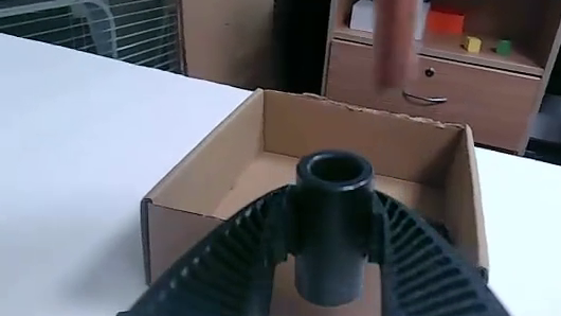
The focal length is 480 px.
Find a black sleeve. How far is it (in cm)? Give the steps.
Location: (333, 242)
Endpoints: (332, 307), (335, 151)
Apparent span = sqrt((335 - 332)^2 + (307 - 151)^2) = 156 px
Actual span ≈ 4.3 cm
Distance from the camera = focal length * actual span / apparent span = 480 * 4.3 / 156 = 13.2 cm
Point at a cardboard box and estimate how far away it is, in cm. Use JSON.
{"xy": [202, 204], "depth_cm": 25.9}
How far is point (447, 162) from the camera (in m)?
0.320
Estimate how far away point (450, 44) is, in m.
1.072
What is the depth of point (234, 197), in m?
0.293
